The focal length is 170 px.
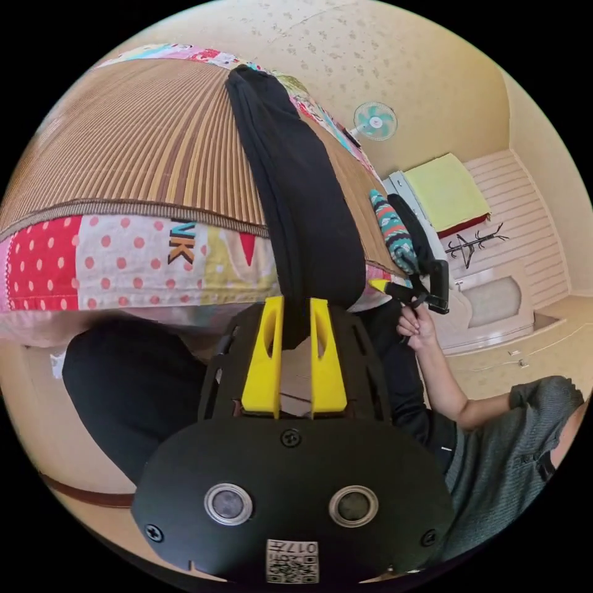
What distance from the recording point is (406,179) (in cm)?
165.1

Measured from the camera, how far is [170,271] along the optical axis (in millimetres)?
124

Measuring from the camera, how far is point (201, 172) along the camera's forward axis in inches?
5.39

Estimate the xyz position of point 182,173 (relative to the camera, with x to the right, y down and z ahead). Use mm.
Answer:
(-117, -129, 122)

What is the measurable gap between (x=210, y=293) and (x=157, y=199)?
0.104 meters

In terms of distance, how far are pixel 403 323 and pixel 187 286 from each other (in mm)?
406

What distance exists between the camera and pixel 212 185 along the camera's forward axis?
146 millimetres

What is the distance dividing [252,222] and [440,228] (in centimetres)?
234.8

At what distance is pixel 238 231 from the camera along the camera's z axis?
16.7 cm

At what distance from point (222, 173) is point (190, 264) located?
0.386ft

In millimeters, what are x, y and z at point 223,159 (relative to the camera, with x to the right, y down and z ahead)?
(-96, -182, 163)

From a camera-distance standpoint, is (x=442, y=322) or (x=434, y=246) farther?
(x=442, y=322)

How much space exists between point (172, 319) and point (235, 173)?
186 millimetres

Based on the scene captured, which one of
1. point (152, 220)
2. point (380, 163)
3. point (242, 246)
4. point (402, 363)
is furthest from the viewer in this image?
point (380, 163)

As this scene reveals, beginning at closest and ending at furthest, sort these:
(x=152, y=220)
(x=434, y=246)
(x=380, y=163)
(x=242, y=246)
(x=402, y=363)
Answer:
1. (x=152, y=220)
2. (x=242, y=246)
3. (x=402, y=363)
4. (x=434, y=246)
5. (x=380, y=163)

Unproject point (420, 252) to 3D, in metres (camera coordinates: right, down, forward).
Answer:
(0.486, -0.201, 0.581)

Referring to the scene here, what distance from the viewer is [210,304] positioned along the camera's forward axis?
0.168 m

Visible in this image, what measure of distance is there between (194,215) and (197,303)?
83 mm

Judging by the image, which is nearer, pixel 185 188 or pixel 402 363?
pixel 185 188

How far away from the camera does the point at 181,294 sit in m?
0.139

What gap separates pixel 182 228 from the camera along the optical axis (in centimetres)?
12.3

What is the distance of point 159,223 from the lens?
0.353ft

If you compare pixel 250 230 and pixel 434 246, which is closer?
pixel 250 230
